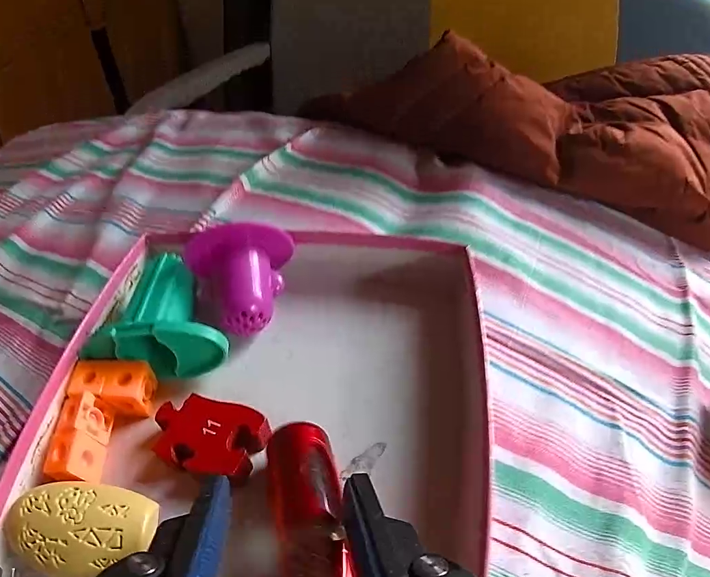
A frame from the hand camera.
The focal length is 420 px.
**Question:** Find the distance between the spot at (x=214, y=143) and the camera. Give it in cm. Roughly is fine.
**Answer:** 39 cm.

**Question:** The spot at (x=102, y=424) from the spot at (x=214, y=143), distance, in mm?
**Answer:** 320 mm.

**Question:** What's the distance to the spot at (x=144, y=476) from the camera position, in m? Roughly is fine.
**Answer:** 0.15 m.

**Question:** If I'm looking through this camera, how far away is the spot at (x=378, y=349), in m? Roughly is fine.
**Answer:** 0.20 m.

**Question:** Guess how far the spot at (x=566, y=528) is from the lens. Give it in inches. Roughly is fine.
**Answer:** 6 in.

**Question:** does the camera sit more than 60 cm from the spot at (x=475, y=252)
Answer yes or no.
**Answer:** No.

